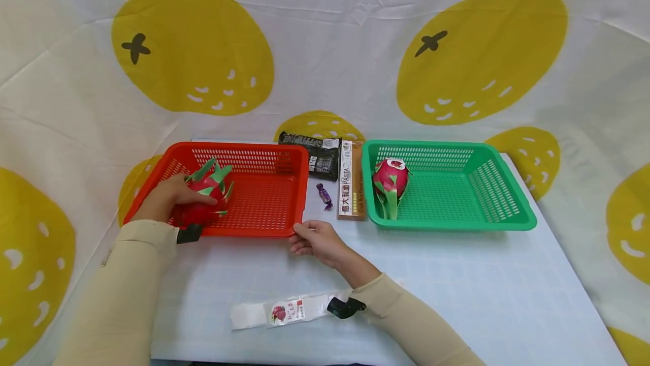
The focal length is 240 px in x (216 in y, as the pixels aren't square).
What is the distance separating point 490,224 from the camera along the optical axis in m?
0.564

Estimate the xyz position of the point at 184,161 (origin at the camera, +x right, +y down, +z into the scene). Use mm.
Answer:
(-364, -59, 607)

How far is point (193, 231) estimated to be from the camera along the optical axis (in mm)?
418

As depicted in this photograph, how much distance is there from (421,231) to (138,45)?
2.449ft

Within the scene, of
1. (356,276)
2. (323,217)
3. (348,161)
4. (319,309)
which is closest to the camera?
(356,276)

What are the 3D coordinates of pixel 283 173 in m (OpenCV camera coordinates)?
(-0.119, -0.026, 0.660)

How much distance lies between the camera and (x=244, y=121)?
69.8 centimetres

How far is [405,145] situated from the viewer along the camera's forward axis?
63.3cm

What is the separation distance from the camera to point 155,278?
0.312 meters

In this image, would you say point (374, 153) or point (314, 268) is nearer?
point (314, 268)

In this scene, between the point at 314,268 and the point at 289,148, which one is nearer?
the point at 314,268

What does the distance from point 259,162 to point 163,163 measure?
8.61 inches

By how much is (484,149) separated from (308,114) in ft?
1.585

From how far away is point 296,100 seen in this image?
0.634 metres

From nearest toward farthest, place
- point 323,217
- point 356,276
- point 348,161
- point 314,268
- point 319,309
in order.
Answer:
point 356,276, point 319,309, point 314,268, point 323,217, point 348,161

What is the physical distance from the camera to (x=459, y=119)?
645mm

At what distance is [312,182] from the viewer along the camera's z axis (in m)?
0.663

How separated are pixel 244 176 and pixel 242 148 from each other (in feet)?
0.303

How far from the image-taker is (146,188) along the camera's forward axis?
20.19 inches

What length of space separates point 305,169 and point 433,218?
0.348 meters

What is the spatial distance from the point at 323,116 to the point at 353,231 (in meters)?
0.365

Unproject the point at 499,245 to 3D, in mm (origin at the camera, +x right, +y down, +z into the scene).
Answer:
(415, 168, 561)

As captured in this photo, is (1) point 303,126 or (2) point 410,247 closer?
(2) point 410,247
